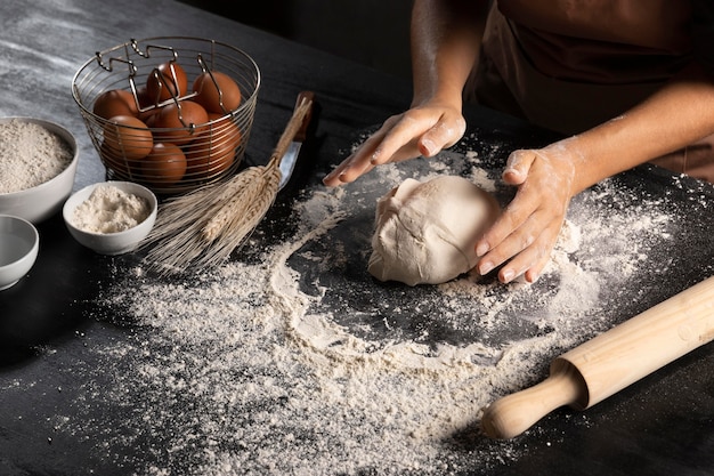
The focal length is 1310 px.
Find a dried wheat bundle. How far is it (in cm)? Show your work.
Pixel: (218, 212)
Edge pixels: (154, 269), (309, 107)
Size in pixels = √((309 - 154)² + (269 - 107)²) = 224 px
True size ≈ 22.5 cm
Depth = focal length × true size / size in pixels = 1310 × 22.5 / 224 = 131.6 cm
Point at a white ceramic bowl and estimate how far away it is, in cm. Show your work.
Pixel: (111, 238)
Edge pixels: (66, 225), (155, 217)
Size in pixels = √((155 - 66)² + (225 - 217)²) = 89 px
True size ≈ 8.7 cm
Depth = focal length × true size / size in pixels = 1310 × 8.7 / 89 = 128.1 cm
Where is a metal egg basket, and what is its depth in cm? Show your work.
Pixel: (200, 137)
Edge pixels: (74, 98), (252, 121)
Size in pixels = √((252 - 74)² + (121 - 98)²) = 179 px
True size ≈ 18.8 cm
Depth = focal length × true size / size in pixels = 1310 × 18.8 / 179 = 137.6 cm
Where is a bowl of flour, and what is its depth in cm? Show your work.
Pixel: (111, 216)
Edge pixels: (65, 222), (156, 210)
Size in pixels = √((156 - 65)² + (222 - 210)²) = 92 px
True size ≈ 9.1 cm
Depth = focal length × true size / size in pixels = 1310 × 9.1 / 92 = 129.6 cm
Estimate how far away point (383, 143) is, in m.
1.271
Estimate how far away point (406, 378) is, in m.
1.174
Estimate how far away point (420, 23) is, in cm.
149.0
